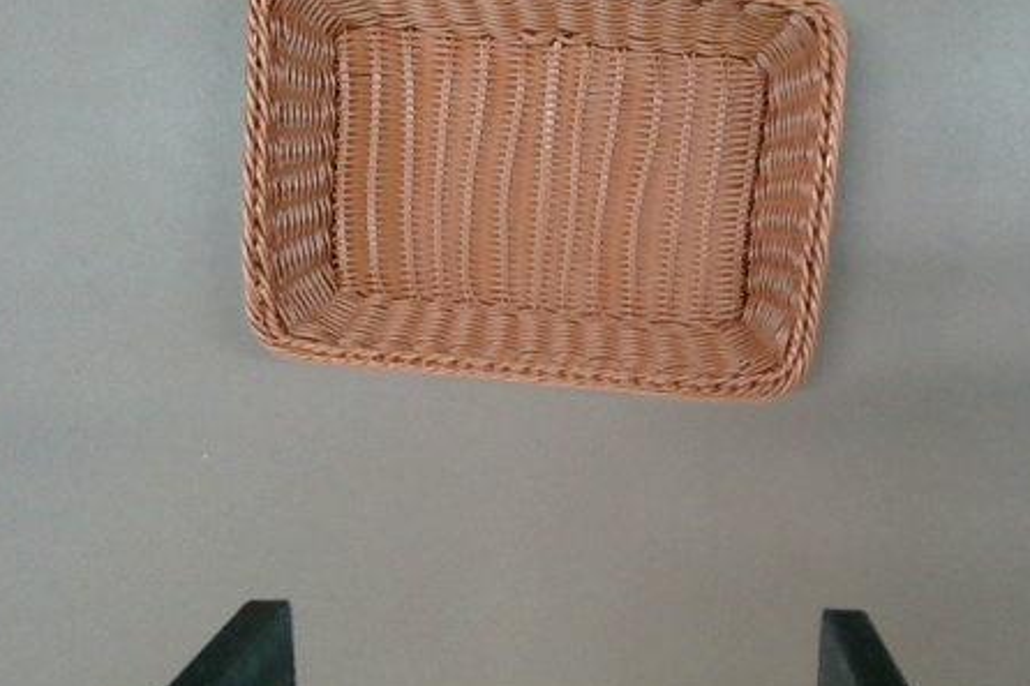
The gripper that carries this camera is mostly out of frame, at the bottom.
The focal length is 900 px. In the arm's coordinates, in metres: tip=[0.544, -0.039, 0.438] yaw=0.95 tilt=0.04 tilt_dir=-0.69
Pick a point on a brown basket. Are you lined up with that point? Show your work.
Brown basket: at (532, 169)
Going straight down, the gripper lands at: (600, 338)
Offset right in the picture ≈ -0.042 m
Offset up in the picture ≈ 0.107 m
Picture right, in the arm's axes = (cos(yaw), sin(yaw)) = (cos(0.95), sin(0.95)) = (0.582, 0.813)
Picture up, in the arm's axes = (-sin(yaw), cos(yaw)) = (-0.813, 0.582)
Move = offset right · picture right + offset up · picture up = -0.042 · (0.582, 0.813) + 0.107 · (-0.813, 0.582) = (-0.111, 0.028) m
New position = tip + move = (0.544, -0.039) + (-0.111, 0.028) = (0.433, -0.011) m
Length of the move = √((-0.111)² + 0.028²) = 0.114 m
Lined up (within 0.02 m)? 0.114 ≥ 0.02, so no
